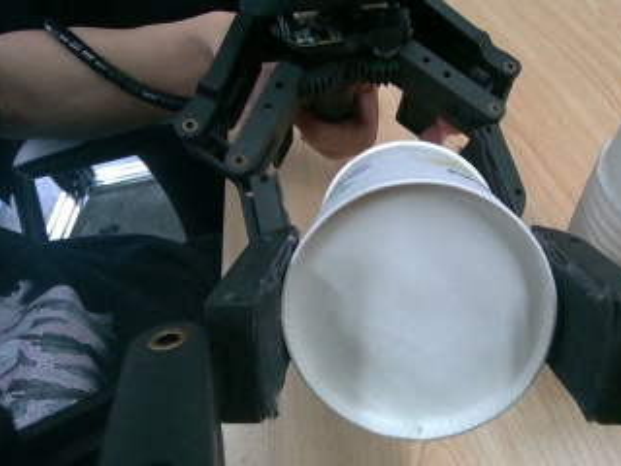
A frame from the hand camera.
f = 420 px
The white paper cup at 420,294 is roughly 0.05 m across.
